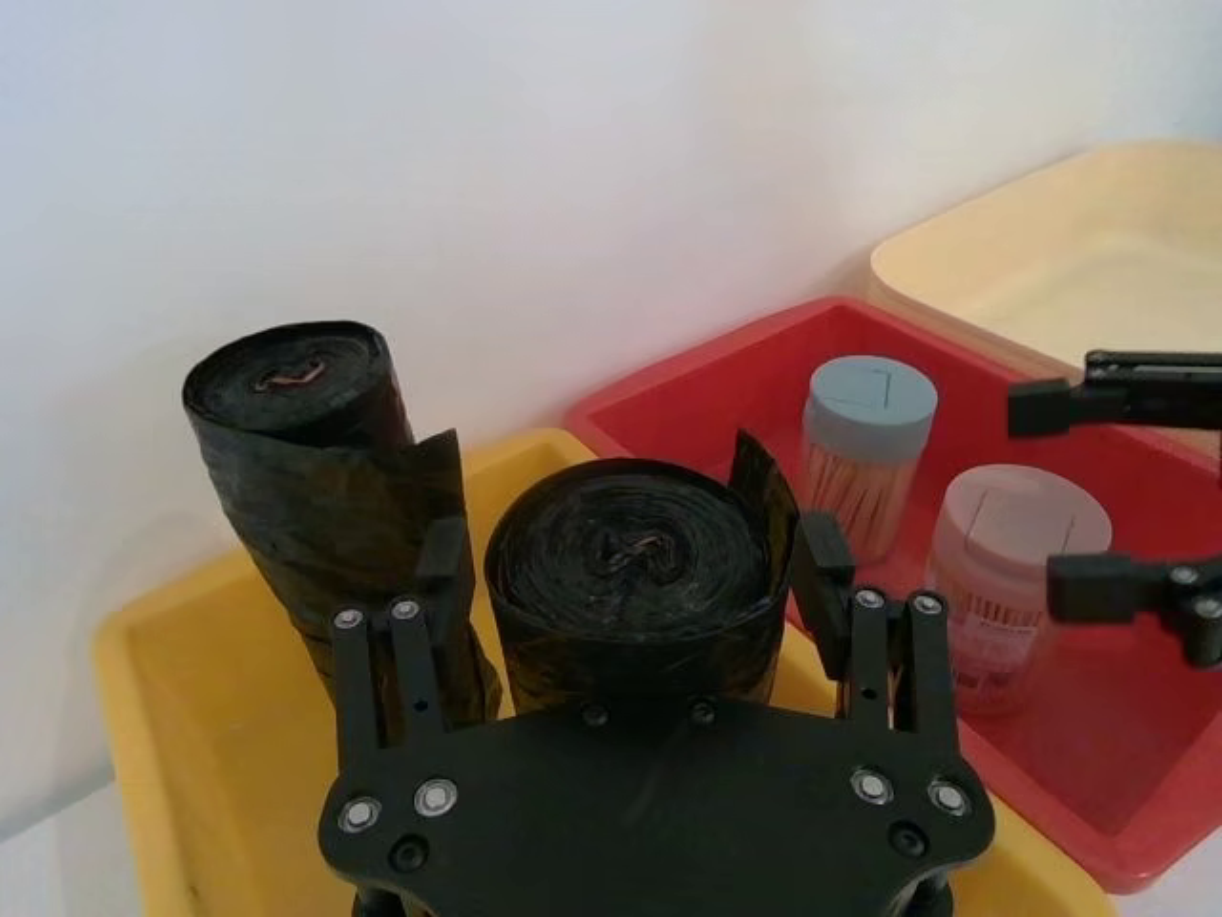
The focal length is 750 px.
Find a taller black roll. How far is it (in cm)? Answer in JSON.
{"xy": [329, 491], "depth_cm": 16.4}
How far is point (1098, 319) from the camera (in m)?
0.497
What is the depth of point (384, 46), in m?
0.221
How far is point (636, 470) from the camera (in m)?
0.153
